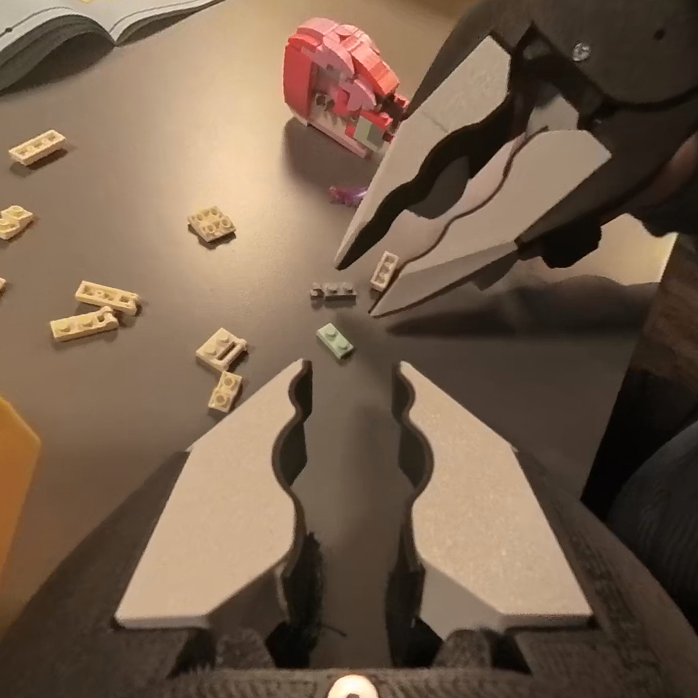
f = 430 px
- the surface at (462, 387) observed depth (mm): 201
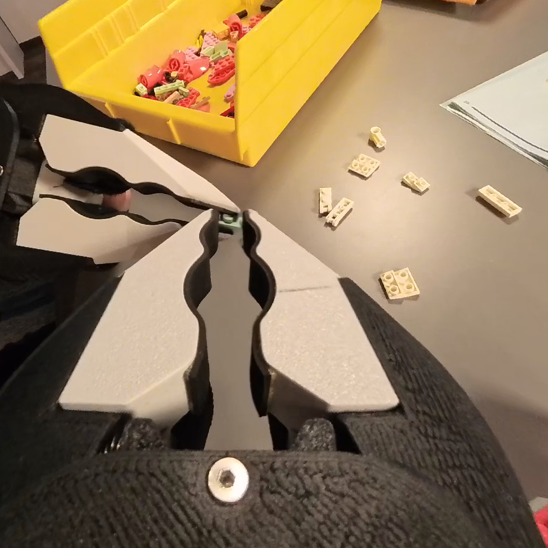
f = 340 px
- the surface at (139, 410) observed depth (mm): 64
